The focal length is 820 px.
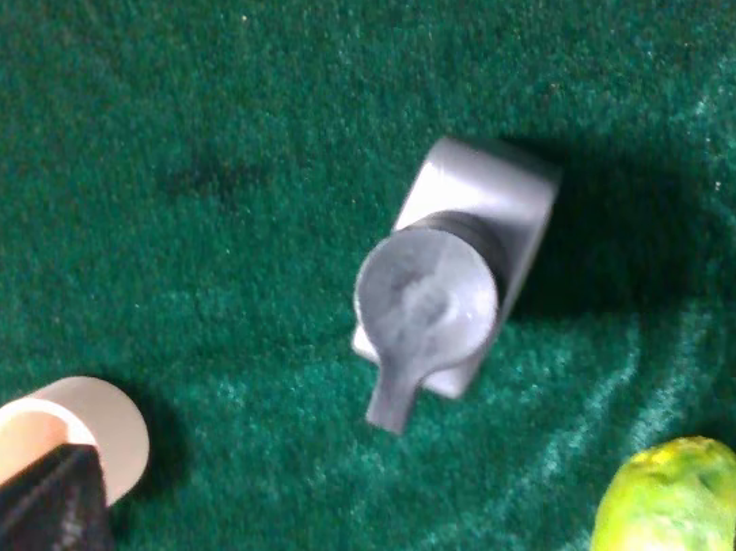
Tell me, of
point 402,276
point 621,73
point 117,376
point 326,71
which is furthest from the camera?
point 117,376

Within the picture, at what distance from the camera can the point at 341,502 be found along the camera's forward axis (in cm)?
33.5

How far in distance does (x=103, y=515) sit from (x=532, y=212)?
12.7 cm

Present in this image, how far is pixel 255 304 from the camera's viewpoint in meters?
0.33

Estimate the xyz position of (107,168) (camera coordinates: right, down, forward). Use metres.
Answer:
(-0.104, -0.043, 0.335)

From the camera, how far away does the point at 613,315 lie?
297 millimetres

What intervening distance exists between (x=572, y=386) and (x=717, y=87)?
11.6cm

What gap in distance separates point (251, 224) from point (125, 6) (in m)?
0.10

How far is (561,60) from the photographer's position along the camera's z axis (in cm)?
28.7

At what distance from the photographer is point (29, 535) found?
0.09 metres

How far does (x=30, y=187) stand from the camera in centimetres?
34.4

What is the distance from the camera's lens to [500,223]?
200mm

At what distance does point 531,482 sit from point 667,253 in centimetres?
10.1

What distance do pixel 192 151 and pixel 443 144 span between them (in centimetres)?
14.9

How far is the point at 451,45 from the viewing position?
296mm

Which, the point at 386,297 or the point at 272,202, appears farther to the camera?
the point at 272,202

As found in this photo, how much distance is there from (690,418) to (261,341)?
166 mm

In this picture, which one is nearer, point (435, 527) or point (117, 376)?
point (435, 527)

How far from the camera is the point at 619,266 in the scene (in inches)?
11.55

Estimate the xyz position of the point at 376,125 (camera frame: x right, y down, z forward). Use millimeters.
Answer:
(3, -56, 307)

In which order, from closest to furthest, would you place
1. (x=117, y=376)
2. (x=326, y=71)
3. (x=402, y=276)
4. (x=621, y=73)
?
(x=402, y=276)
(x=621, y=73)
(x=326, y=71)
(x=117, y=376)

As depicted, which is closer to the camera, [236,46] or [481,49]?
[481,49]

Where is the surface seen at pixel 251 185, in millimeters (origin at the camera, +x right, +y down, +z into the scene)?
(-45, -35, 322)
